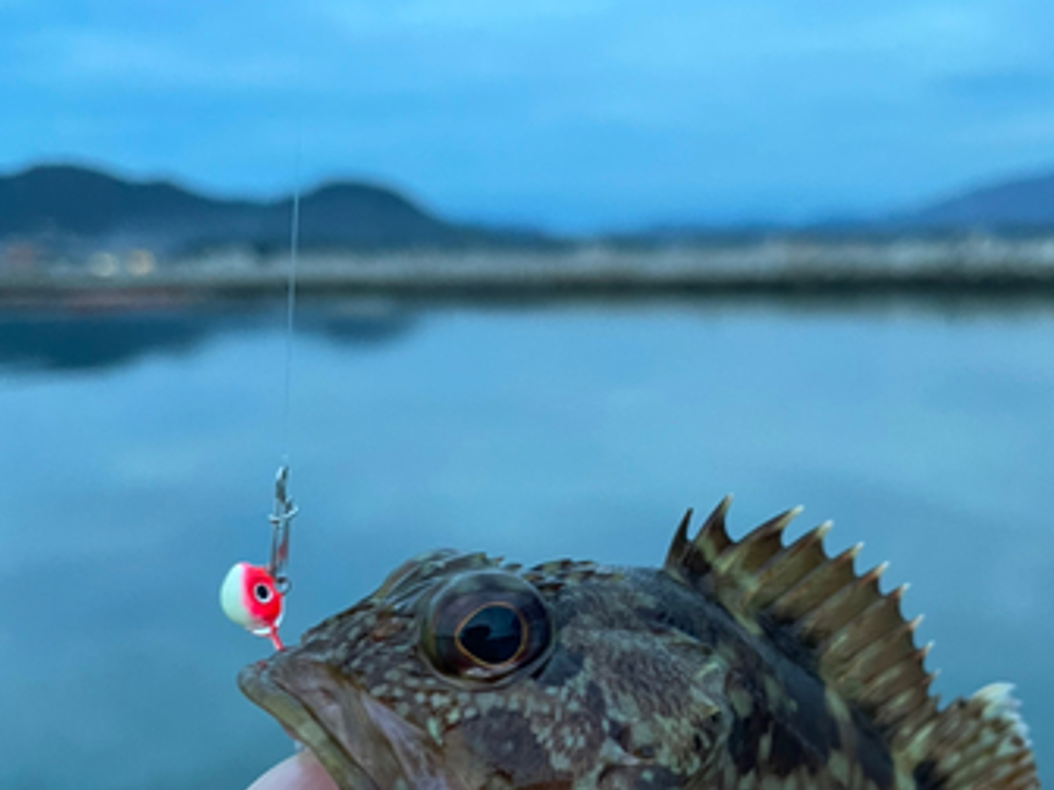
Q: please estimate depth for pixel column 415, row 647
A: approx. 13.8 cm
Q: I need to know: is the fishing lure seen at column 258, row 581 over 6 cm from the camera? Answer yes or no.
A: yes
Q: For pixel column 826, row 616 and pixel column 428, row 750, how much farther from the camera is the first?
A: approx. 3.2 cm
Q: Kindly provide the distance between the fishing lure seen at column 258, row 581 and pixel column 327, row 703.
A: approx. 1.7 cm
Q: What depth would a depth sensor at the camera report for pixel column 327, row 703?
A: approx. 13.4 cm
